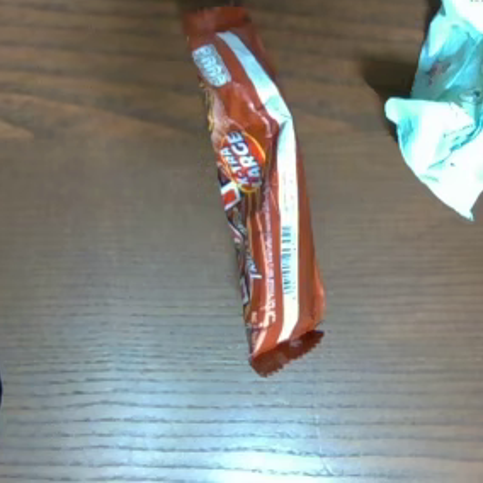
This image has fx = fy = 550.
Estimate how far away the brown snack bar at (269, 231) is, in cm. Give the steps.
Physical size ≈ 16.7 cm
Edge pixels: (225, 7), (295, 357)
Size in pixels = √((295 - 225)² + (357 - 7)²) = 357 px
Depth = focal length × physical size / size in pixels = 550 × 16.7 / 357 = 25.7 cm
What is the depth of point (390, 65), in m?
0.291
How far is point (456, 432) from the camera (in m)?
0.289
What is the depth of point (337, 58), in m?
0.288
